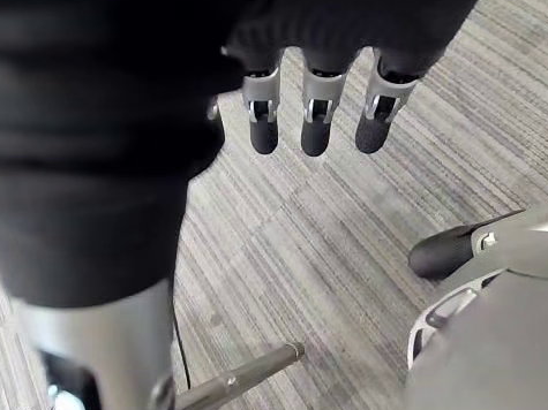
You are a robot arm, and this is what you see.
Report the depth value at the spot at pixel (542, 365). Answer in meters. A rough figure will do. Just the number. 0.13
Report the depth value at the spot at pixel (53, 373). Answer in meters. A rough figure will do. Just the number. 0.07
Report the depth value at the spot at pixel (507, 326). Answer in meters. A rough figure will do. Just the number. 0.15
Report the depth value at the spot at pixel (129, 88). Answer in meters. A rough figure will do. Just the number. 0.05
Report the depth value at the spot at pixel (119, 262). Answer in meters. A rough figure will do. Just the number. 0.06
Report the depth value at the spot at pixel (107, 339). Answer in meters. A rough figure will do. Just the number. 0.07
